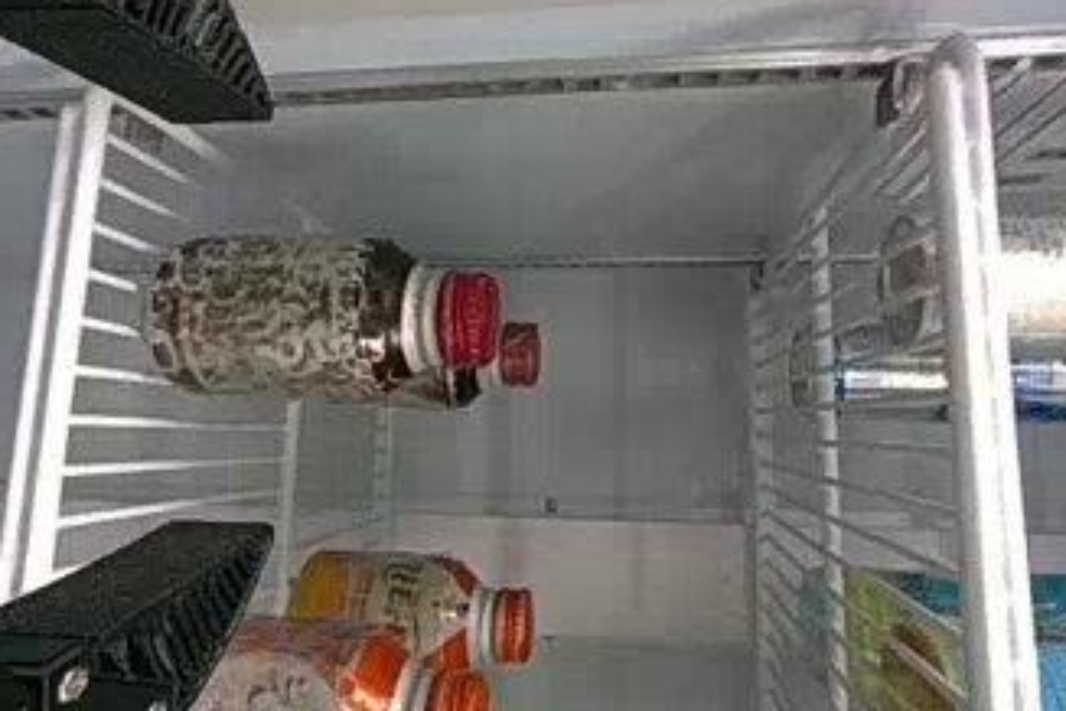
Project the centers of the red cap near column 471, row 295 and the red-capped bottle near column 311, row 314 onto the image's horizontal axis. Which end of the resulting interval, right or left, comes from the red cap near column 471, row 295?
right

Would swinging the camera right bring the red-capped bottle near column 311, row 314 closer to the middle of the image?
no

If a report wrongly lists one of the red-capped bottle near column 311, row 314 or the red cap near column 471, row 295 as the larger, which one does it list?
the red cap

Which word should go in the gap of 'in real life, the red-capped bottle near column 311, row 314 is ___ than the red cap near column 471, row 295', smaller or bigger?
bigger

